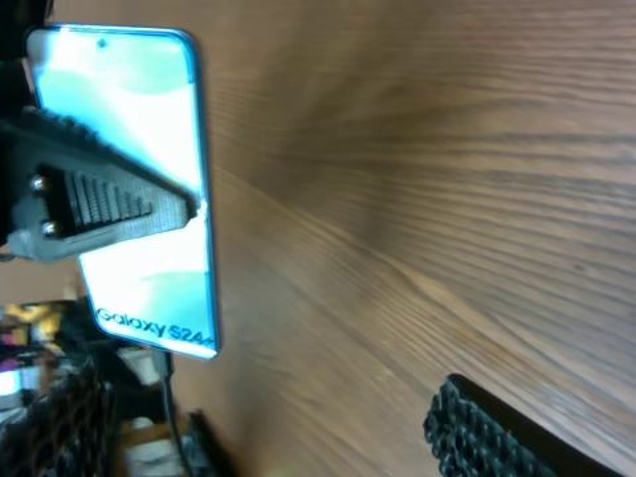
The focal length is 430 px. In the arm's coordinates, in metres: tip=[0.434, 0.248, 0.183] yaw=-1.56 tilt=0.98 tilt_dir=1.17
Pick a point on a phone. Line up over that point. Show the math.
Phone: at (117, 73)
Going straight down, the gripper lands at: (603, 290)
Offset right in the picture ≈ -0.095 m
Offset up in the picture ≈ 0.089 m
Picture right, in the arm's axes = (cos(yaw), sin(yaw)) = (cos(-1.56), sin(-1.56)) = (0.011, -1.000)
Picture up, in the arm's axes = (-sin(yaw), cos(yaw)) = (1.000, 0.011)
Move = offset right · picture right + offset up · picture up = -0.095 · (0.011, -1.000) + 0.089 · (1.000, 0.011) = (0.088, 0.096) m
New position = tip + move = (0.434, 0.248) + (0.088, 0.096) = (0.522, 0.344) m
Distance to move = √(0.088² + 0.096²) = 0.130 m
Lined up already (within 0.02 m)? 0.130 ≥ 0.02, so no
